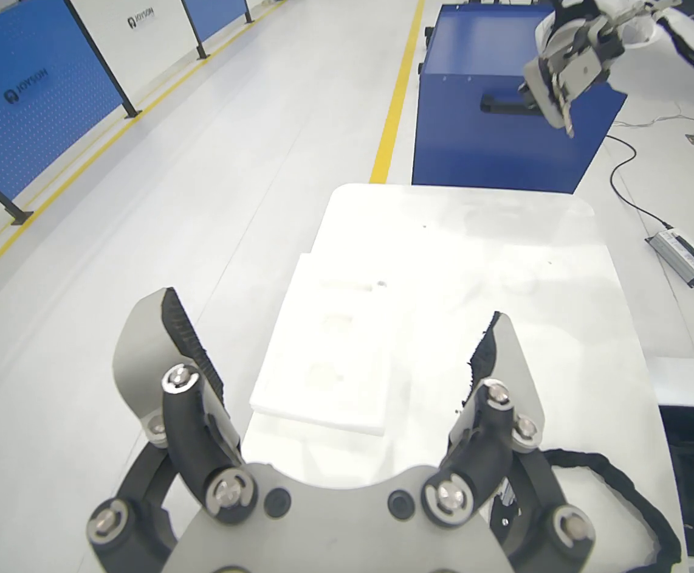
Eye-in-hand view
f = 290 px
What's the distance from my viewpoint to the blue cabinet located at column 503, row 131?
Answer:
2.1 ft
What is the Euclidean distance between point column 495, row 302 and point column 645, row 238?
Answer:
4.6 ft
Tell me the distance from the viewpoint to point column 495, row 302.
Answer:
1.7 ft
Which has the lower depth value, point column 406, row 134 or point column 645, row 238?
Answer:
point column 645, row 238
In this picture, how far from the camera is point column 221, row 154?
Answer:
6.9 ft
Point column 219, row 52: more than 5.7 ft from the lens or not?
Answer:
yes
